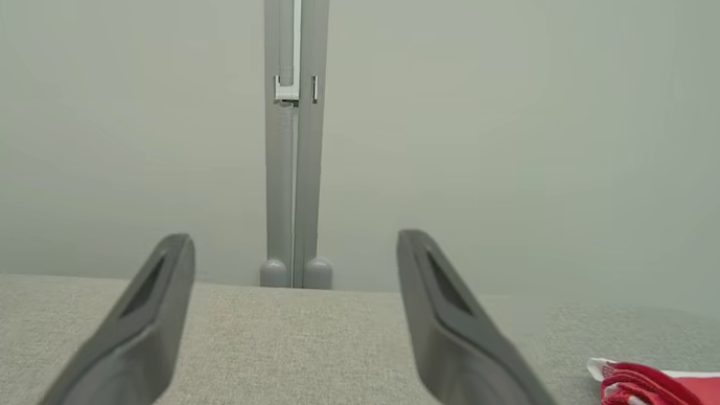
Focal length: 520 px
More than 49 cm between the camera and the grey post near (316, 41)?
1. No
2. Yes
2. Yes
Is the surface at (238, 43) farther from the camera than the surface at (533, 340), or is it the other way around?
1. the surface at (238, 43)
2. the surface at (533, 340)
1. the surface at (238, 43)
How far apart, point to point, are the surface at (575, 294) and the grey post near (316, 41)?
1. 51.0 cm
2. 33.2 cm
1. 51.0 cm
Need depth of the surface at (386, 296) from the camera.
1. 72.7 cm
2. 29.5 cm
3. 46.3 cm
3. 46.3 cm
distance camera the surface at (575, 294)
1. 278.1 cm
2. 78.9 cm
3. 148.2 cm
2. 78.9 cm
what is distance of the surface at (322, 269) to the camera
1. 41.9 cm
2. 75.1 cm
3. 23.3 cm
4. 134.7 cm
2. 75.1 cm
